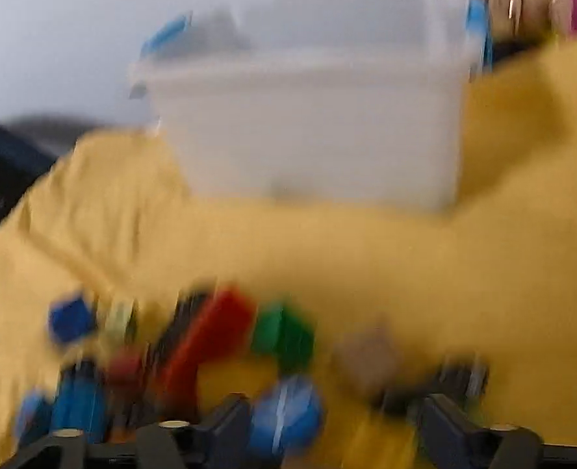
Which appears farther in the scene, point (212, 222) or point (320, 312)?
point (212, 222)

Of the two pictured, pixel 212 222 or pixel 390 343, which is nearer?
pixel 390 343

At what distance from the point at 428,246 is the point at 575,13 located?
0.32m

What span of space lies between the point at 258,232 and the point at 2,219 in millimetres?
768

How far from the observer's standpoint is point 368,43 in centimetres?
44.3

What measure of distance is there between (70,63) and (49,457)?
1.01 metres

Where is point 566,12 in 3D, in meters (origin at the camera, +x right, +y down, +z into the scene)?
(0.295, -0.258, 0.432)

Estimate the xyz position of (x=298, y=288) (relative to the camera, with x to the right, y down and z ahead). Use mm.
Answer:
(7, 37, 333)

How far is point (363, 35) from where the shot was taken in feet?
1.45

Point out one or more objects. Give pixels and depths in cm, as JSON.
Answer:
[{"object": "blue round toy", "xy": [289, 417], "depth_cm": 20.7}, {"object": "green block", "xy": [282, 332], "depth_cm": 26.0}]

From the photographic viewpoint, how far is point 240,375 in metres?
0.25

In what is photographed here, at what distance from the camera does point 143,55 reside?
38.8 centimetres

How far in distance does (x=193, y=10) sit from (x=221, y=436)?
82.3cm

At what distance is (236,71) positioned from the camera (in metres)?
0.32

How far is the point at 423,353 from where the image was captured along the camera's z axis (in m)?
0.27

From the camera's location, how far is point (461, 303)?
292 millimetres

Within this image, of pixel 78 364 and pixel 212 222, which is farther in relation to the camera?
pixel 212 222

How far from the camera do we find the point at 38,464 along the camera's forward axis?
0.07 m
